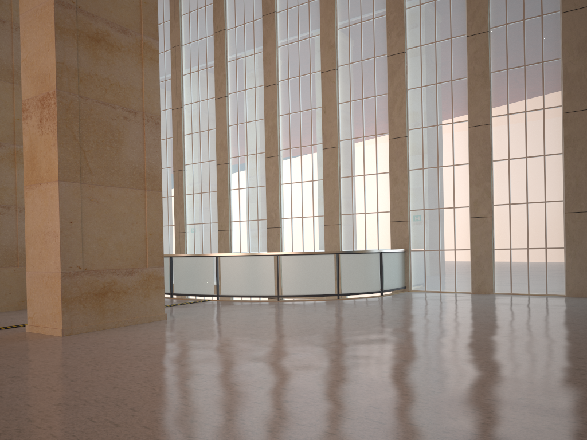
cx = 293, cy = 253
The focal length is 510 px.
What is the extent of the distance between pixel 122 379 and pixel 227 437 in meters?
3.04

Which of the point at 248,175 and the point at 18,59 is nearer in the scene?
the point at 18,59

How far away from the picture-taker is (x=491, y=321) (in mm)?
12347

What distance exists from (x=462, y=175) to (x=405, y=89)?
14.3ft

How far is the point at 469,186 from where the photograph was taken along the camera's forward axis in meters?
19.6

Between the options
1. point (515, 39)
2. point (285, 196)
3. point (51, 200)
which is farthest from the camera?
point (285, 196)

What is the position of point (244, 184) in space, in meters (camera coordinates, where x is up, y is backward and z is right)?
(3.56, -26.15, -2.53)

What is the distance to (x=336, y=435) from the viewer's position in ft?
16.6

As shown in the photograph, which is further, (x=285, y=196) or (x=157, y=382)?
(x=285, y=196)

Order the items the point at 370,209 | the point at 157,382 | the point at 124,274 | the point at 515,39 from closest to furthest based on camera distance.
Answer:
1. the point at 157,382
2. the point at 124,274
3. the point at 515,39
4. the point at 370,209

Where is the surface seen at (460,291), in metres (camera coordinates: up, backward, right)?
(-1.51, -20.06, 6.61)

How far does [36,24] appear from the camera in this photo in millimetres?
11827

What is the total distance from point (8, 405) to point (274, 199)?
19.3 metres

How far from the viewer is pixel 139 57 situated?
13.4 metres

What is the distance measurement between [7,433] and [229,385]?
8.86 ft

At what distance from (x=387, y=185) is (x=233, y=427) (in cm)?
1766

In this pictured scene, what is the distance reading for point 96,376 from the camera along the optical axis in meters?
7.66

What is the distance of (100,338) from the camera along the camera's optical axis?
1113 centimetres

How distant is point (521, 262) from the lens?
61.6 ft

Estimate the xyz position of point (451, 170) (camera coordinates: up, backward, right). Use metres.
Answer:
(3.29, -20.17, 6.28)

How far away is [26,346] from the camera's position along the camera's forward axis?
1028cm

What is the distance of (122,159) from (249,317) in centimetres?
534
